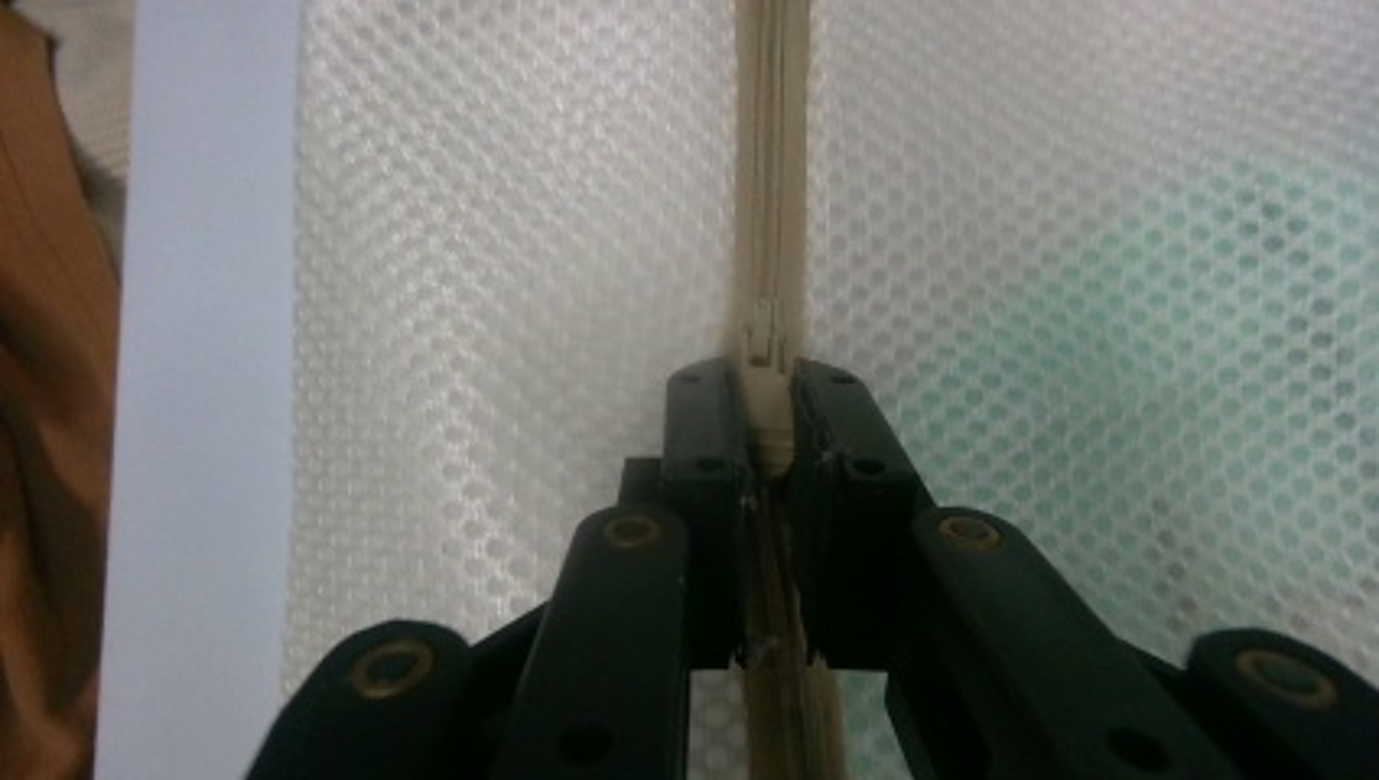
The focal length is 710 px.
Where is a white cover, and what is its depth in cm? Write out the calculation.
Position in the image: (203, 391)
Opposite edges: (120, 385), (292, 394)
Size in pixels = √((292 - 120)² + (394 - 385)²) = 172 px
Physical size ≈ 3.0 cm
Depth = focal length × physical size / size in pixels = 710 × 3.0 / 172 = 12.4 cm
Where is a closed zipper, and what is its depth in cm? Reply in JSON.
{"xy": [772, 180], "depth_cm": 10.1}
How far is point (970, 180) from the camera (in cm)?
12.1
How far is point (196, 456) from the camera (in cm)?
12.0
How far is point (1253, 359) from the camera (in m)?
0.12
